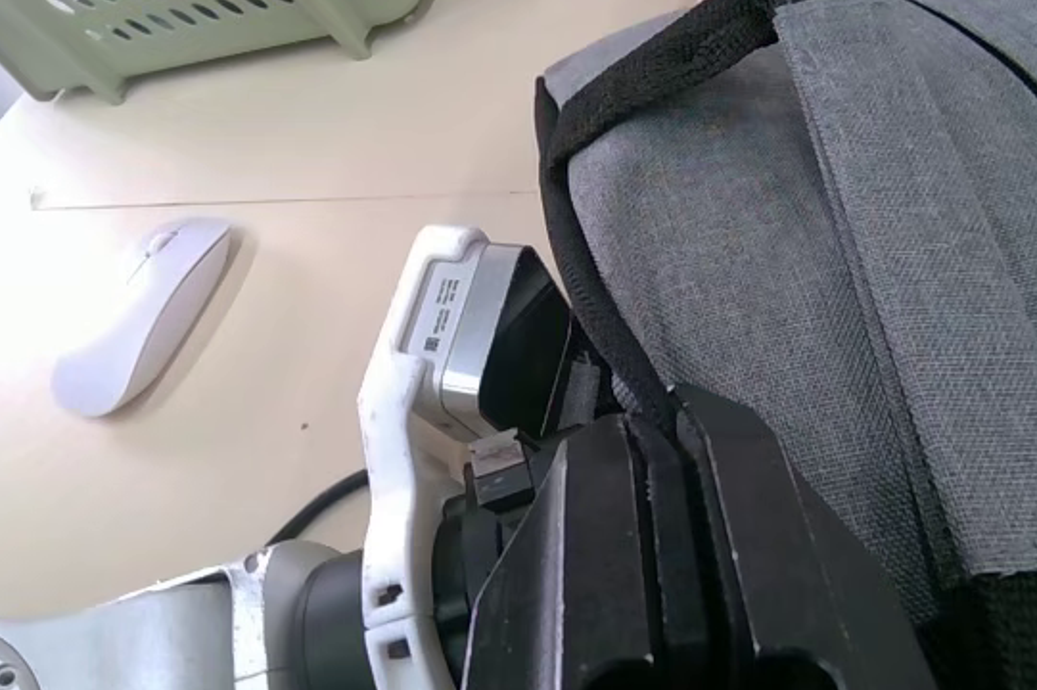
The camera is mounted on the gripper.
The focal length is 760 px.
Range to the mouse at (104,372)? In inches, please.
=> 12.8 inches
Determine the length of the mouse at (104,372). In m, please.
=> 0.107 metres
